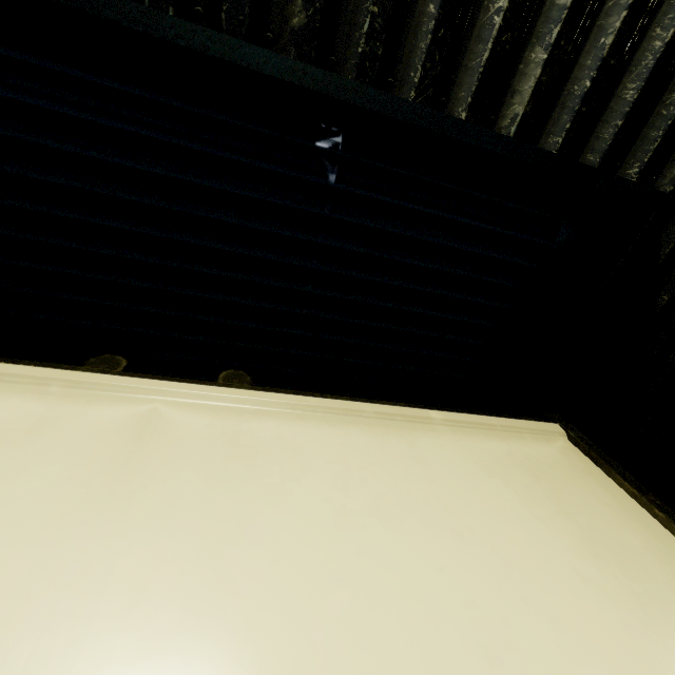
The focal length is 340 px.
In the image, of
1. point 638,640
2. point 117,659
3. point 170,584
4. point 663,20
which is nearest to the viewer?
point 117,659

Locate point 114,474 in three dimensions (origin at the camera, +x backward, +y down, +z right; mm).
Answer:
(-634, 257, -419)

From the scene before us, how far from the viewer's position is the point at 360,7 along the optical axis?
0.82 metres

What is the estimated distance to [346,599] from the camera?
54cm

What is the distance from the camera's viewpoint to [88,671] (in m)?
0.40

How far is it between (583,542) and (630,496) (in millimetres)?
340

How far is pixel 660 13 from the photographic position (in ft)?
2.99

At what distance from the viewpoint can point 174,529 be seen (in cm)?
57

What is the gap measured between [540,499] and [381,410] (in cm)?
46

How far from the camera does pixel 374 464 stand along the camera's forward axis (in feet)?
2.71

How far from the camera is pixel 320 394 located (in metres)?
1.02

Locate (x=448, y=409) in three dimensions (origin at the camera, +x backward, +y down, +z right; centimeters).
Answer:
(-113, 24, 37)

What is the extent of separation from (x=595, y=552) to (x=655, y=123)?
126 cm

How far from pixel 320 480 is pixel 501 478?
502 millimetres

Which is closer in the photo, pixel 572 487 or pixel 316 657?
pixel 316 657

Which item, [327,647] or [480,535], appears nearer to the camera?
[327,647]

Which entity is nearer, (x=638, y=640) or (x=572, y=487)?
(x=638, y=640)

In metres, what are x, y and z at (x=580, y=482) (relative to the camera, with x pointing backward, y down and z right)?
(-0.96, 0.41, 0.69)

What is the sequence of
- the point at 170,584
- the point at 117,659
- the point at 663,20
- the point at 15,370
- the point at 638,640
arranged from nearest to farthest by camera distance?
the point at 117,659 → the point at 170,584 → the point at 638,640 → the point at 15,370 → the point at 663,20

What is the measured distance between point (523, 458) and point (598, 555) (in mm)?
289

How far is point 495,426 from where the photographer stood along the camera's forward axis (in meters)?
1.10

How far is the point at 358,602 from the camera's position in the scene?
1.76ft

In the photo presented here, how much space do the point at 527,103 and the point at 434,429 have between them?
39.0 inches
